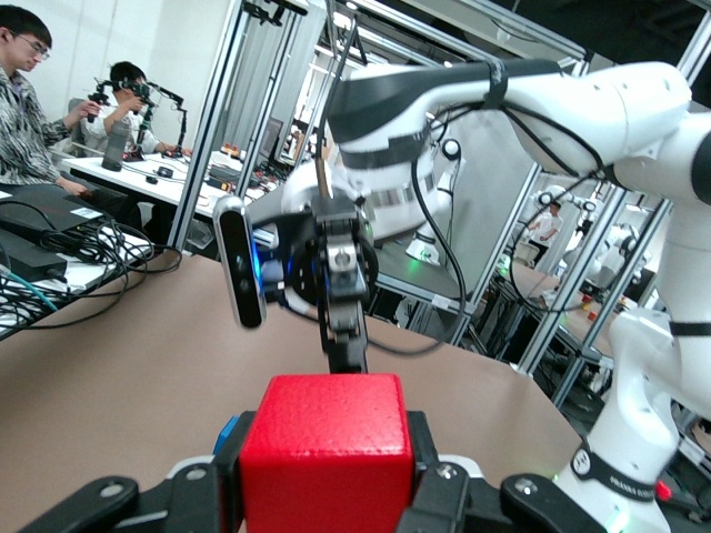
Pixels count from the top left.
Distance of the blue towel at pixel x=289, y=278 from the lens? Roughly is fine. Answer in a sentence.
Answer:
I can't answer that: there isn't a blue towel in the photo.
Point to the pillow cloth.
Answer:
I can't spot any pillow cloth.
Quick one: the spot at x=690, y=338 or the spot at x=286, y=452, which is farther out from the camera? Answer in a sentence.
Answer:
Out of the spot at x=286, y=452 and the spot at x=690, y=338, the one further from the camera is the spot at x=690, y=338.
